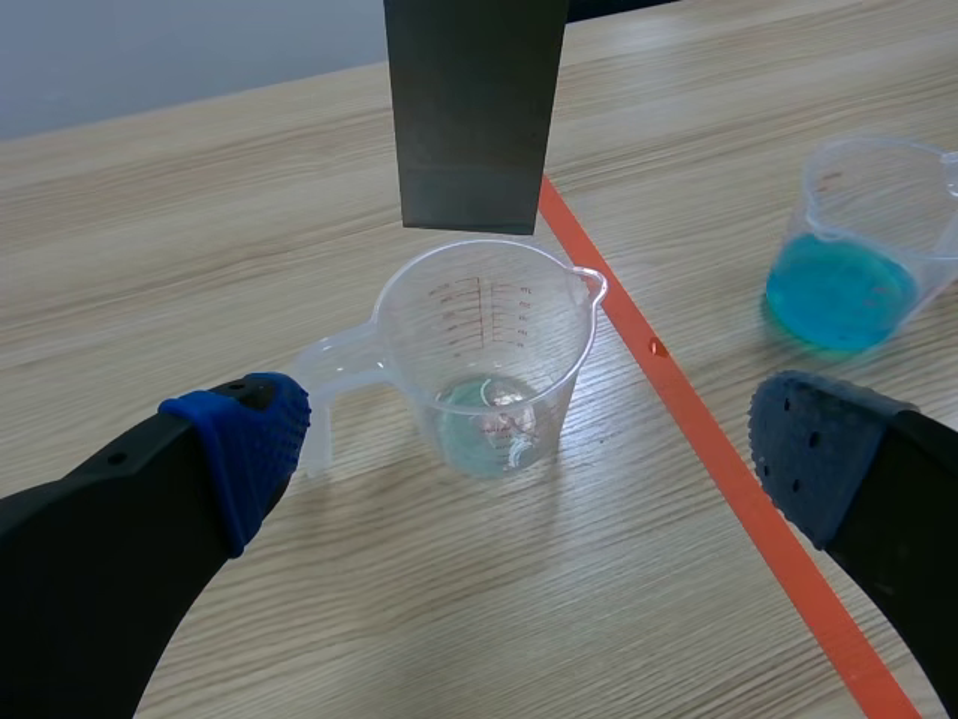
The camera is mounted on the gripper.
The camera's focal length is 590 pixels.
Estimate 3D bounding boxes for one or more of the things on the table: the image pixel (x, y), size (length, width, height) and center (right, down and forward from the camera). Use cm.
- clear plastic measuring cup: [487, 343]; [13.7, 8.2, 8.7]; [-1.7, 0.4, 28.6] cm

